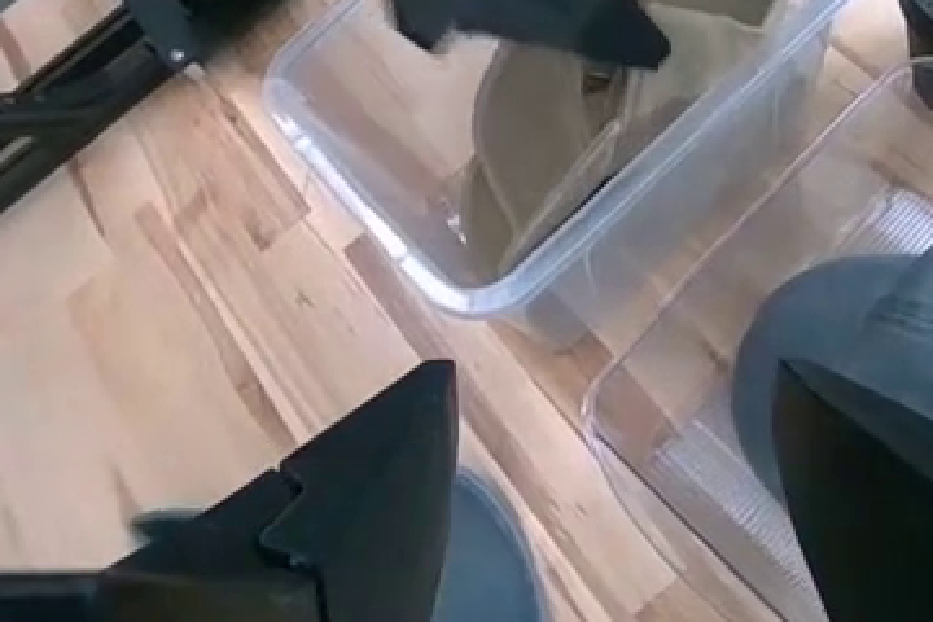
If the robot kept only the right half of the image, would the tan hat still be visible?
Yes.
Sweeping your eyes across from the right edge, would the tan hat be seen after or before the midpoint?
Before.
